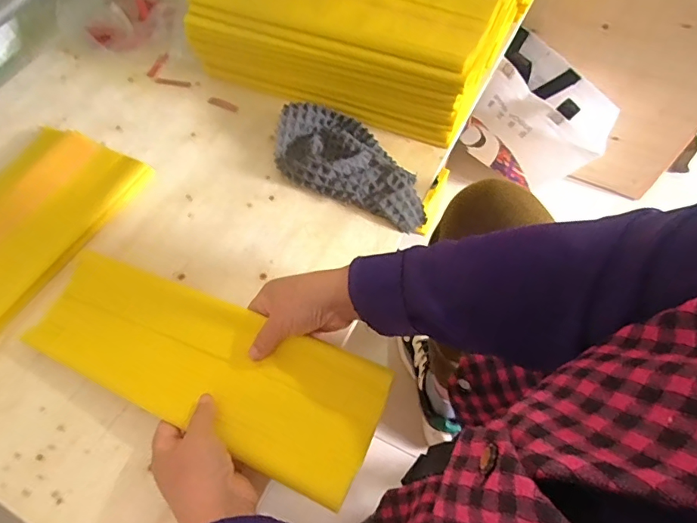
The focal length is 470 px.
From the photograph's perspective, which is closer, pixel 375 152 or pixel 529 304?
pixel 529 304

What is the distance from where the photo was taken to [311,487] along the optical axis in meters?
0.375

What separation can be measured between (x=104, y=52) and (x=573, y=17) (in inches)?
30.75

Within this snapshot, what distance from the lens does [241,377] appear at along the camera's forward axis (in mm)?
434

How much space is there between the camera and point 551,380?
275mm

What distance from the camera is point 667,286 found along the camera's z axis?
28.2 cm

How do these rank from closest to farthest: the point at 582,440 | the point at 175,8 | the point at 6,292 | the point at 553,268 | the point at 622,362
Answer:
the point at 582,440 → the point at 622,362 → the point at 553,268 → the point at 6,292 → the point at 175,8

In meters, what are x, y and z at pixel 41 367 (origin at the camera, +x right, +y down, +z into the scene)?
(-0.311, 0.108, 0.476)

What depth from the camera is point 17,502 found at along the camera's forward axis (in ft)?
1.363

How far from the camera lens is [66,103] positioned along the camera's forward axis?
676 mm

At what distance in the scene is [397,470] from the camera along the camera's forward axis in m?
0.792

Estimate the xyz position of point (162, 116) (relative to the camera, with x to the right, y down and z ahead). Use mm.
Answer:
(-259, -202, 652)

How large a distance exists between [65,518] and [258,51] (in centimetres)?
54.0

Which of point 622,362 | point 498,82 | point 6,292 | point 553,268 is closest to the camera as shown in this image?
point 622,362

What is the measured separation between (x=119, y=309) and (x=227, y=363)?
0.439 feet

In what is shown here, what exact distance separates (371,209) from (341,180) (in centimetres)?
5.1

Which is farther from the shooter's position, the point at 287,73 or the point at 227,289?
the point at 287,73

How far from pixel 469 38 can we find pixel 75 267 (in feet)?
1.635

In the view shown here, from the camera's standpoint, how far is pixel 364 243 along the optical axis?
20.94 inches

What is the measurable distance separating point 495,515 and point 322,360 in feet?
0.806

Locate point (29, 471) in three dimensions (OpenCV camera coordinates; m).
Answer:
(-0.291, 0.193, 0.428)

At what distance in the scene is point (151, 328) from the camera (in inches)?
18.44

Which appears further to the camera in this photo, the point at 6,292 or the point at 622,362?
the point at 6,292
